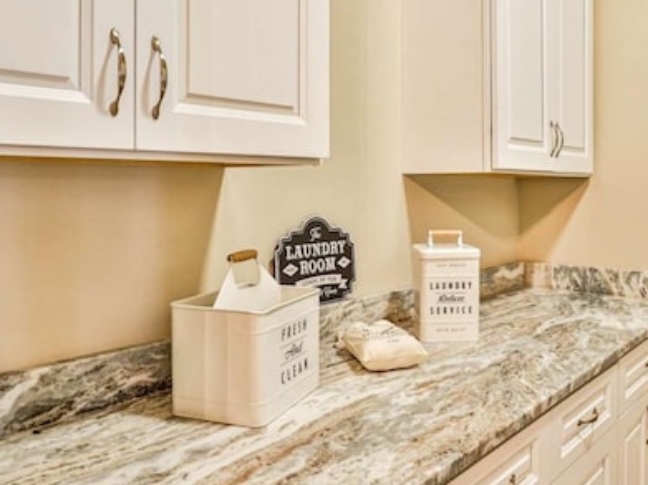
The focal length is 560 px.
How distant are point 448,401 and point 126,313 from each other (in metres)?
0.66

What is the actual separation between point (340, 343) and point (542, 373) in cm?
51

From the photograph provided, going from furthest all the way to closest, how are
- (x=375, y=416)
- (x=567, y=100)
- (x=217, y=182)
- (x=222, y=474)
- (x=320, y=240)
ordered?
(x=567, y=100) → (x=320, y=240) → (x=217, y=182) → (x=375, y=416) → (x=222, y=474)

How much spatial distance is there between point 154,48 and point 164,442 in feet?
2.08

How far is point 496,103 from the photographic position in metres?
1.56

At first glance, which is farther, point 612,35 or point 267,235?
point 612,35

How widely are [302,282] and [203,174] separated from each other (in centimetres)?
39

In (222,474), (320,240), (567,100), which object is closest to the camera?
(222,474)

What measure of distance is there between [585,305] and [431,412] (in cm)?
115

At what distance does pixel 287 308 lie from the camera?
1075mm

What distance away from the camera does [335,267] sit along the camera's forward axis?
5.13 ft

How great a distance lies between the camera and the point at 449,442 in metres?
0.93

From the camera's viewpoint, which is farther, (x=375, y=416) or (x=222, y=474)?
(x=375, y=416)

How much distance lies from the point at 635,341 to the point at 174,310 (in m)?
1.27

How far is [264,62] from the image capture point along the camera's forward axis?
0.97 m

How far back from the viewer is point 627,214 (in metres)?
2.05

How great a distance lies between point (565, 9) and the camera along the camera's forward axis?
73.1 inches

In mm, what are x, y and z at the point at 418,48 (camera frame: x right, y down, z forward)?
(297, -607, 1709)

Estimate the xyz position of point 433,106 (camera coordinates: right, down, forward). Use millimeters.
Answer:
(338, -419, 1689)

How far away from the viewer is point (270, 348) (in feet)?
3.38

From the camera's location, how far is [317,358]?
1192 millimetres

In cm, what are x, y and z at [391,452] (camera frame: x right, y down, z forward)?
(11, 33, 91)
